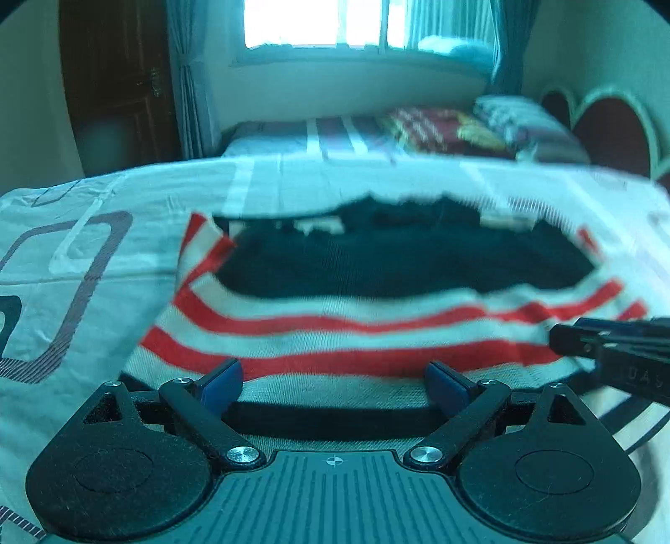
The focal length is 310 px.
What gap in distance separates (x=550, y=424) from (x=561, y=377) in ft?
0.363

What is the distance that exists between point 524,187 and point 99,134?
87.77 inches

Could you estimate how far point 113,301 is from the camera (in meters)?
0.231

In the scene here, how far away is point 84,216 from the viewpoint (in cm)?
31.9

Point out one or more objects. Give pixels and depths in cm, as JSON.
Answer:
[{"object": "striped knit garment", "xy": [377, 318], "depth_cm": 19.4}]

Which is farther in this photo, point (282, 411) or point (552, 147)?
point (552, 147)

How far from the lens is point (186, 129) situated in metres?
1.405

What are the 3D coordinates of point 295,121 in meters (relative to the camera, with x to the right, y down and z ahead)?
(-0.243, -0.951, 1.549)

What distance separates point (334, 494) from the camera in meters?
0.051

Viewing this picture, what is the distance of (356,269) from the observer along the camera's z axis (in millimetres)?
228

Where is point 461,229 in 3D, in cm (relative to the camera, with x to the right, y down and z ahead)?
(11.3, -5.7, 26.9)

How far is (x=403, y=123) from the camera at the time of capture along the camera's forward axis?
49.51 inches

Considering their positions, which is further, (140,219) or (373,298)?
(140,219)

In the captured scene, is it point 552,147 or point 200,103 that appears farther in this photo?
point 200,103

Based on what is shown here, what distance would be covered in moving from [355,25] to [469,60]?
0.752 meters

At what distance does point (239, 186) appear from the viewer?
13.00 inches

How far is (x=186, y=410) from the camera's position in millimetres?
76

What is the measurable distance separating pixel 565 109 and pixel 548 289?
6.624ft
